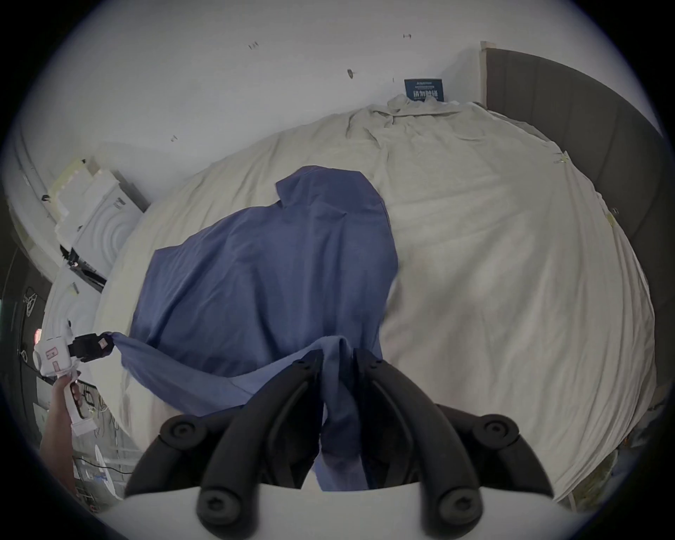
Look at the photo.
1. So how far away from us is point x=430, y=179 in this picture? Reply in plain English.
The camera is separated from point x=430, y=179 by 11.8 in.
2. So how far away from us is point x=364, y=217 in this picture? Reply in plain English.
The camera is separated from point x=364, y=217 by 10.7 in.
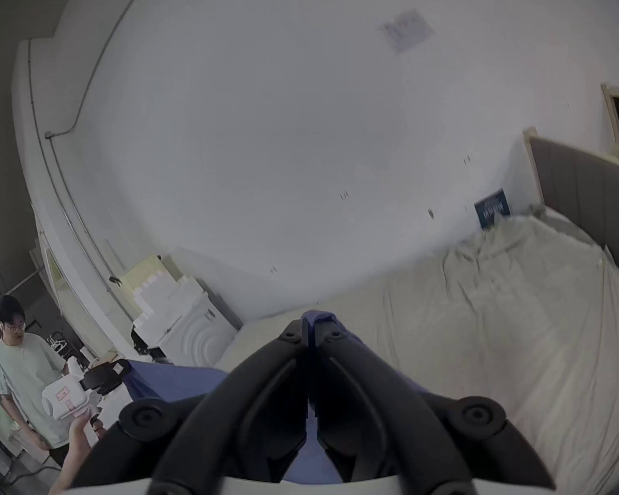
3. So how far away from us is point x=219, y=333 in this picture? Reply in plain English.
The camera is separated from point x=219, y=333 by 62.5 in.
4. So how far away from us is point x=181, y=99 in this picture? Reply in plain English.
The camera is separated from point x=181, y=99 by 42.7 in.
